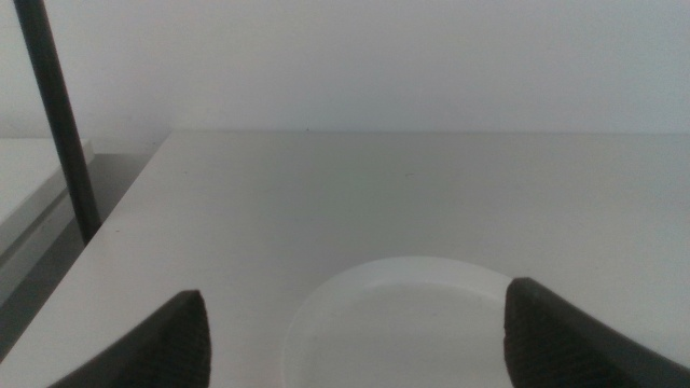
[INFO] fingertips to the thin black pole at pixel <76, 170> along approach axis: 30.4 cm
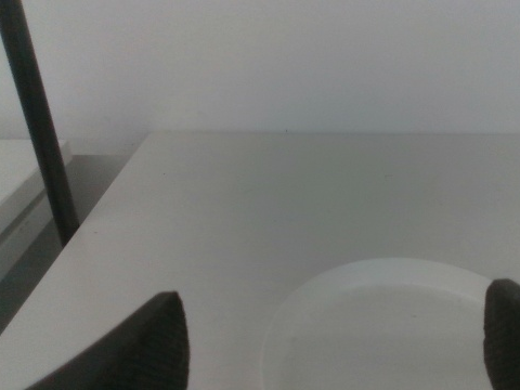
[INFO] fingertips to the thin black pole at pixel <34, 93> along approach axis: 29.0 cm
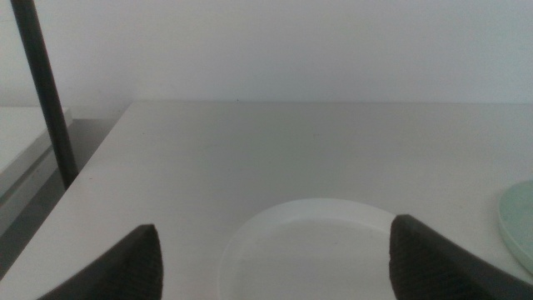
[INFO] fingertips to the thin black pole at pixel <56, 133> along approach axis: 30.2 cm
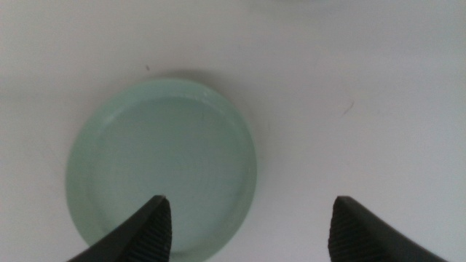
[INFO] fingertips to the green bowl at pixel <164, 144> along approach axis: 20.3 cm
